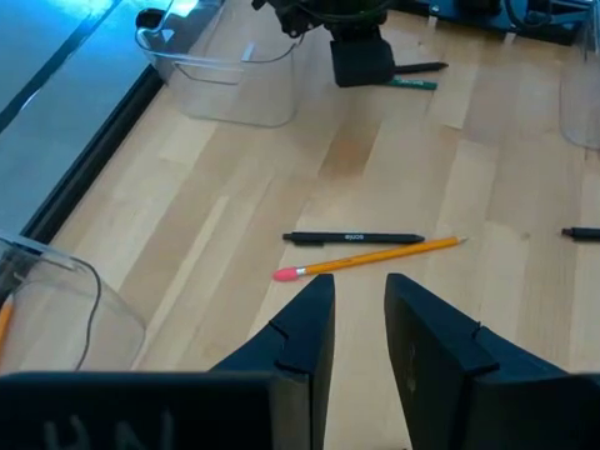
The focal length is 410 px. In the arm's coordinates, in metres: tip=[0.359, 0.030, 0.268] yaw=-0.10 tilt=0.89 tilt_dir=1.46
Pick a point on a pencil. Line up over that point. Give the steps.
Pencil: pixel (369, 260)
Spot straight below the gripper: (332, 415)
Error right in the image ≈ 0.038 m
Error up in the image ≈ 0.142 m
Image right, in the arm's axes = (cos(yaw), sin(yaw)) = (cos(-0.10), sin(-0.10)) = (0.995, -0.100)
Image up, in the arm's axes = (-sin(yaw), cos(yaw)) = (0.100, 0.995)
Move = error right × image right + error up × image up = 0.038 × (0.995, -0.100) + 0.142 × (0.100, 0.995) = (0.052, 0.137) m
Target = tip + move = (0.359, 0.030) + (0.052, 0.137) = (0.411, 0.167) m
Length of the move = √(0.052² + 0.137²) = 0.147 m
Already lined up (within 0.02 m)? 0.147 ≥ 0.02, so no
